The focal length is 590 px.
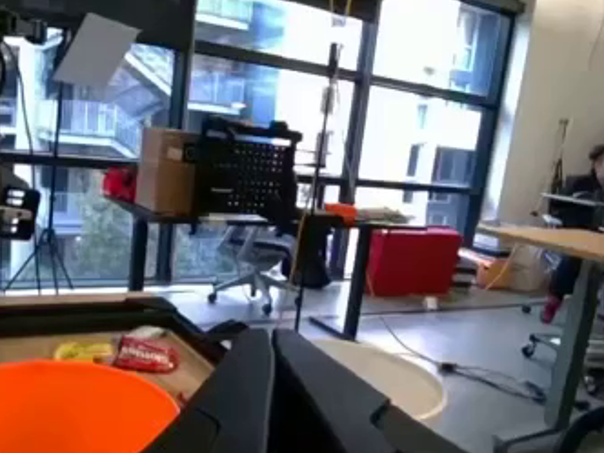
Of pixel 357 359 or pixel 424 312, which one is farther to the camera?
pixel 424 312

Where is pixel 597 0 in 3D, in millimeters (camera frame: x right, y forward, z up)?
(2217, 4902, 1712)

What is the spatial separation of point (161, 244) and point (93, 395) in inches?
146.26

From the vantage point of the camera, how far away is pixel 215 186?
253.8 cm

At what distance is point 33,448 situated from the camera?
370 mm

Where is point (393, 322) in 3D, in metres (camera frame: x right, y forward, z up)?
(0.608, 4.124, -0.661)

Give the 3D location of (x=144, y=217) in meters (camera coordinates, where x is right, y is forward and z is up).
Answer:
(-0.676, 2.464, 0.039)

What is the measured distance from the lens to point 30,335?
701mm

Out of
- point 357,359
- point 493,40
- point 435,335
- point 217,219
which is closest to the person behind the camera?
point 357,359

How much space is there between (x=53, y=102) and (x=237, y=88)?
1.155m

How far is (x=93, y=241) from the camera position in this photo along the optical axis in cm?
364.9

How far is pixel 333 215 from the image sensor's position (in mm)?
3008

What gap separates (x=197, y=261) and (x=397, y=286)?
1581 mm

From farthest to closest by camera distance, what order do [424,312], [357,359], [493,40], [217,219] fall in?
[493,40]
[424,312]
[217,219]
[357,359]

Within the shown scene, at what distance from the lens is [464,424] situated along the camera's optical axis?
8.857 ft

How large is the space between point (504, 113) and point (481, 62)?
436mm

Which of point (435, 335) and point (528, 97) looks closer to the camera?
point (435, 335)

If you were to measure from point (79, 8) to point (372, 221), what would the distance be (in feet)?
6.257

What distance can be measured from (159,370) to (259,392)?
2.012 feet

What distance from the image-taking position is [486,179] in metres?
5.042

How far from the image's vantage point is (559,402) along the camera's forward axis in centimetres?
273.2

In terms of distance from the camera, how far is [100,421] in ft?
1.248

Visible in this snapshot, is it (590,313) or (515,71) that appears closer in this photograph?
(590,313)
